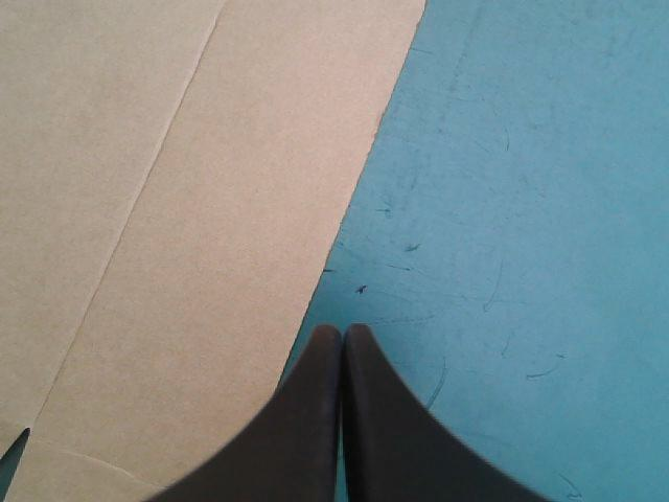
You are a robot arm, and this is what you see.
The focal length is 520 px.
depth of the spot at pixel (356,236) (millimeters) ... 261
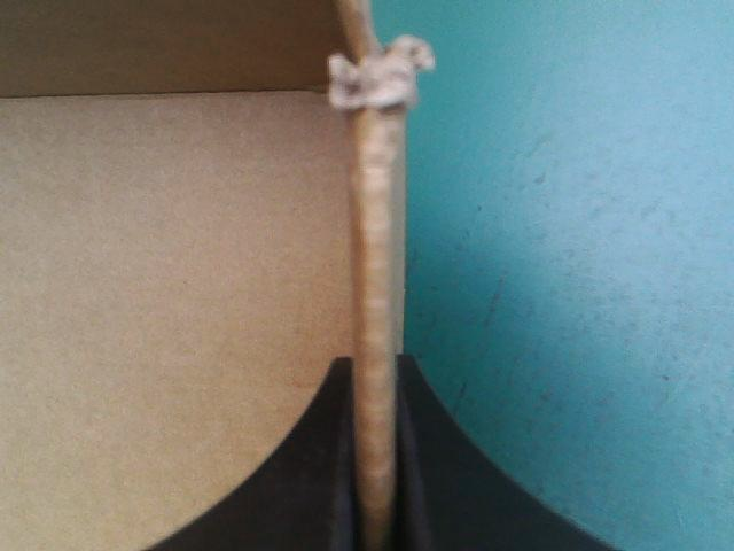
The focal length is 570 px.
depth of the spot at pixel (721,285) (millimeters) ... 247
